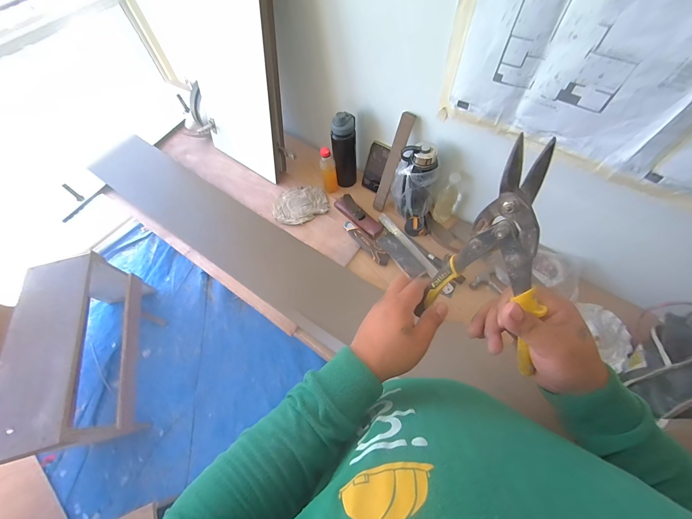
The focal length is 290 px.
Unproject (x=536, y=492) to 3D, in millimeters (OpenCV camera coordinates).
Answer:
(122, 150, 188)

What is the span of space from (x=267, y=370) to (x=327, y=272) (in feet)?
2.40

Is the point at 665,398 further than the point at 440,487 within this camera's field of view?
Yes

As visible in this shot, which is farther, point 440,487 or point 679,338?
point 679,338

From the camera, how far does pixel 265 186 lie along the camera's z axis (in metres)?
1.06

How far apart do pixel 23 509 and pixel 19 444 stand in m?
0.46

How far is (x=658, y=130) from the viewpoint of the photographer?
18.39 inches

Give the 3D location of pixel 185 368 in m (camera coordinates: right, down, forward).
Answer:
(-0.765, 0.518, 1.379)

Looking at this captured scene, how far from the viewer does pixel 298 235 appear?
957mm

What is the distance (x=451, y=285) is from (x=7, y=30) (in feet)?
6.63

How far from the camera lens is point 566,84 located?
20.43 inches

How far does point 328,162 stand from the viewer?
0.94 meters

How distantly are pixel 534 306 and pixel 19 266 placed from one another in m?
2.03

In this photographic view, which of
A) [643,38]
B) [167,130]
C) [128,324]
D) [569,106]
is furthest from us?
[128,324]

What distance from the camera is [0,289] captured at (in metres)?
1.30

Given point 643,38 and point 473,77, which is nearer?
point 643,38

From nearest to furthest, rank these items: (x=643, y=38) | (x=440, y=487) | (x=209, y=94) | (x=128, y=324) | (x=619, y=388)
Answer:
(x=440, y=487) → (x=619, y=388) → (x=643, y=38) → (x=209, y=94) → (x=128, y=324)

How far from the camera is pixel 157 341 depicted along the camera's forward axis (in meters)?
1.45

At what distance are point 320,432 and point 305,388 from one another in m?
0.04

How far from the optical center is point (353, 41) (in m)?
0.78

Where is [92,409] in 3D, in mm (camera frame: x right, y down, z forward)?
(-1155, 683, 1322)

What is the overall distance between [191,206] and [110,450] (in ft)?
3.71

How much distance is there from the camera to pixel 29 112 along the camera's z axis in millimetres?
1337
